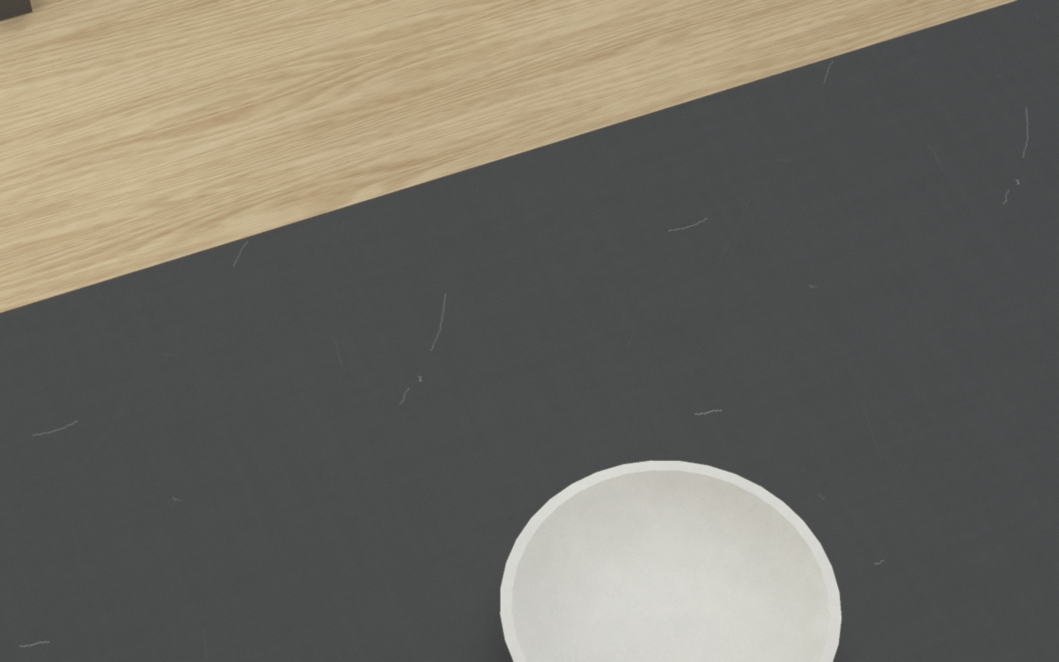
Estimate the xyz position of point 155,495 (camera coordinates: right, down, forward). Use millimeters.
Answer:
(-102, 45, 627)

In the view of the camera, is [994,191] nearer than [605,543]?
No

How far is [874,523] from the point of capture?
62.4cm

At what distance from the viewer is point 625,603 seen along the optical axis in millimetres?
604

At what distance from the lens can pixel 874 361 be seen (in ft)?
2.15

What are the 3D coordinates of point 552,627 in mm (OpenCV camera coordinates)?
(6, 77, 595)

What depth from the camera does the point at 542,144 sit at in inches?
64.73

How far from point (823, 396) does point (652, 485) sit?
6.8cm

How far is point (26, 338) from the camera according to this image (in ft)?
2.16

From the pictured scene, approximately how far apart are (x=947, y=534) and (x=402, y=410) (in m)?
0.15

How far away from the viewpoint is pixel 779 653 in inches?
23.30

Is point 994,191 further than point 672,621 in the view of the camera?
Yes

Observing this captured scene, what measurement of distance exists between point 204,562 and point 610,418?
119 mm

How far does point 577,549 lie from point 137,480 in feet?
0.40

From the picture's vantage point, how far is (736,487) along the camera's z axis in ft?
1.98

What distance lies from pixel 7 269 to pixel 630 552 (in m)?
1.04

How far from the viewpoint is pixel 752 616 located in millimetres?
601

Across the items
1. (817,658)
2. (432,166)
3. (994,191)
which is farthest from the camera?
(432,166)

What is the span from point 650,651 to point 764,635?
3.0 centimetres

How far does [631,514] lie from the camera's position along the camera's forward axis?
61.1 cm

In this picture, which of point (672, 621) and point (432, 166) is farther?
point (432, 166)

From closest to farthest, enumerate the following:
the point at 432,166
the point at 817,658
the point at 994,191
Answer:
the point at 817,658, the point at 994,191, the point at 432,166

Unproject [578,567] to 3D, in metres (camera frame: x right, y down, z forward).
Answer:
(0.013, 0.062, 0.606)
